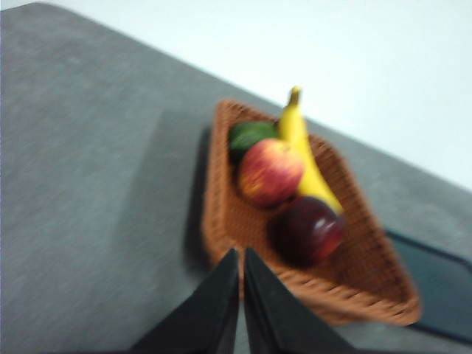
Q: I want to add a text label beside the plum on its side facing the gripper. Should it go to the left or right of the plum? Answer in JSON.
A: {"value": "left"}
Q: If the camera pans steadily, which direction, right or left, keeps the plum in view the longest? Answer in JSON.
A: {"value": "right"}
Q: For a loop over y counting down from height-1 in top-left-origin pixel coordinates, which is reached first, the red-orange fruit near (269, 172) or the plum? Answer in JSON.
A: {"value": "the plum"}
